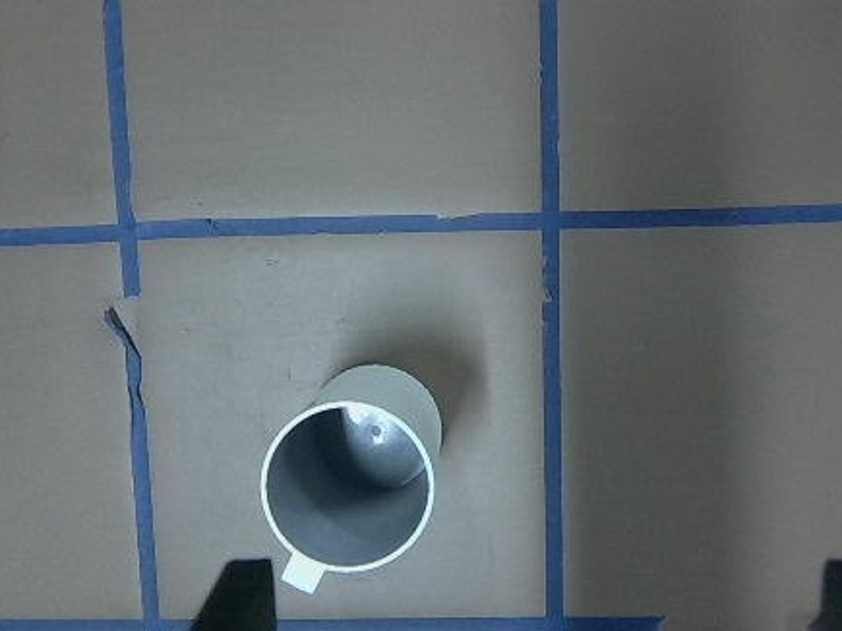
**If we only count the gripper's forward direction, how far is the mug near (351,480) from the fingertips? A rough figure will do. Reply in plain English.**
For the fingertips to be even with the mug near (351,480), the arm must advance 35 centimetres.

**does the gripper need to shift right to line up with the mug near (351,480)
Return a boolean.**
False

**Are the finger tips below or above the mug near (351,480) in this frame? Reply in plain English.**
The finger tips appear below the mug near (351,480) in the frame.

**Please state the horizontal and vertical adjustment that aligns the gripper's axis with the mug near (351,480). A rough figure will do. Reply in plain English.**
Aligning the claw with the mug near (351,480) in the gripper's own frame takes 8 centimetres to the left and 11 centimetres down.

